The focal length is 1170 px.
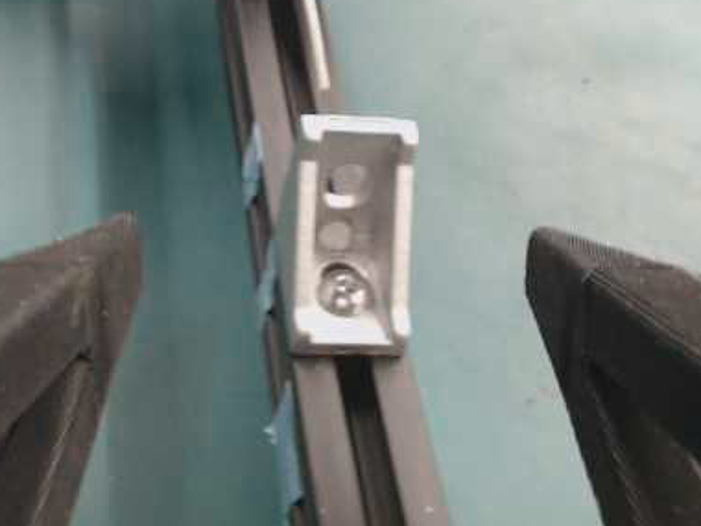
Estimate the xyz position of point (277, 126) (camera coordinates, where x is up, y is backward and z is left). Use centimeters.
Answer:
(2.7, -22.7, 1.4)

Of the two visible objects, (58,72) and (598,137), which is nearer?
(58,72)

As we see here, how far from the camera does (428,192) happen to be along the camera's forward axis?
0.28m

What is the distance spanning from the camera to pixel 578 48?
1.089 ft

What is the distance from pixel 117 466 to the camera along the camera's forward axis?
20.8 cm

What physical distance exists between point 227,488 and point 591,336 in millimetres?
93

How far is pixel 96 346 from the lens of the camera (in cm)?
14.6

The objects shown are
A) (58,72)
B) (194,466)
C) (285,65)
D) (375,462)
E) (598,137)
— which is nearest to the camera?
(375,462)

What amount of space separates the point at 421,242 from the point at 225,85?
0.06 metres

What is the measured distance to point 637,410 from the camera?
138 millimetres

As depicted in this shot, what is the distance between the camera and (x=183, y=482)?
20.9 cm

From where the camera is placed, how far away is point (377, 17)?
0.32 m

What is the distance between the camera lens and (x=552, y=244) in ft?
0.50

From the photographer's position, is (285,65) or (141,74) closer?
(285,65)

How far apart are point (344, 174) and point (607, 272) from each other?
0.226ft

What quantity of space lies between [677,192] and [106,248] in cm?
18.2

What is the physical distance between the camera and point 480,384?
0.24m

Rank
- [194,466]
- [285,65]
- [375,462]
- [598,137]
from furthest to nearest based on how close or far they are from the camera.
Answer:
[598,137], [285,65], [194,466], [375,462]

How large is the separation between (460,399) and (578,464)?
0.03 metres

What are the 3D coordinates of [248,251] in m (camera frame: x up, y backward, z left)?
(0.002, -0.251, 0.022)

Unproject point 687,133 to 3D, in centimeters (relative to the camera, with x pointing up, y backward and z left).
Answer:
(3.4, -31.3, -8.9)

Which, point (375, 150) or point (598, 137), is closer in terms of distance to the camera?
point (375, 150)
